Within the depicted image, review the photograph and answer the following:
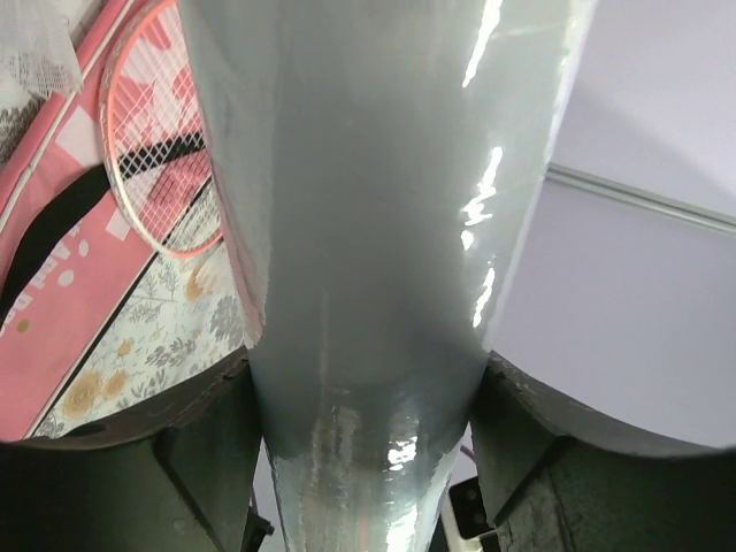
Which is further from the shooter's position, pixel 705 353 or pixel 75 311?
pixel 705 353

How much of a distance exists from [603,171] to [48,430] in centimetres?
94.3

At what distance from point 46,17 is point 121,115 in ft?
0.219

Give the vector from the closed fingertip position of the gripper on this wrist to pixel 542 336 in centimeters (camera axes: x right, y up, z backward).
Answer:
(34.4, -9.2, -73.6)

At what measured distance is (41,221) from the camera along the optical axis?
0.266m

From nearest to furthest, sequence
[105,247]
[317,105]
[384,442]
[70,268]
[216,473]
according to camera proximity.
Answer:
[317,105], [216,473], [384,442], [70,268], [105,247]

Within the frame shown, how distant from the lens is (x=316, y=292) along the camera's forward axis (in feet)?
0.269

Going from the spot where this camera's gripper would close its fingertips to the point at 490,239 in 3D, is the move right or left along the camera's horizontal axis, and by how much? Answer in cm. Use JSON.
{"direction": "right", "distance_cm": 2.4}

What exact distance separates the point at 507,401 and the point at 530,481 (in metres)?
0.018

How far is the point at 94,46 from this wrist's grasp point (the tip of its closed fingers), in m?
0.261

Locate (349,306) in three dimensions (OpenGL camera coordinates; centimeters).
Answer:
(-0.4, -0.5, -8.2)

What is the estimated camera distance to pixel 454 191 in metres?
0.071

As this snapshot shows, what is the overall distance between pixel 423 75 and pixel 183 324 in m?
0.514

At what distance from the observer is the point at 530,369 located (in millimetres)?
878

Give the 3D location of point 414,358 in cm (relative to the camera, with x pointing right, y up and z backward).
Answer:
(0.9, -1.6, -9.0)

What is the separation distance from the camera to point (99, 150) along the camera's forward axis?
0.984 feet

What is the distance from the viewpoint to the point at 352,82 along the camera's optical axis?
0.060m

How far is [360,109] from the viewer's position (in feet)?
0.205

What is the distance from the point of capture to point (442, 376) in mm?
96

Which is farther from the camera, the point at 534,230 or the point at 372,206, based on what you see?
the point at 534,230

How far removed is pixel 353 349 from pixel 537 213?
92.7cm

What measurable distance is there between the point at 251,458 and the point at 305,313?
4.7cm

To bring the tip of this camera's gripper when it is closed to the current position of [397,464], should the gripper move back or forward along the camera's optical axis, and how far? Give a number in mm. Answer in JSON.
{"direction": "back", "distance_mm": 37}

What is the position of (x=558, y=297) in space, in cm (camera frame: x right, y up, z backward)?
(37.8, -3.4, -89.5)

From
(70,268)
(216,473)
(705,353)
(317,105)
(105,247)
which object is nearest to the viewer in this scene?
(317,105)

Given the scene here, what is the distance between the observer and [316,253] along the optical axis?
0.077m

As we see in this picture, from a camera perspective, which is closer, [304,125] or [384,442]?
[304,125]
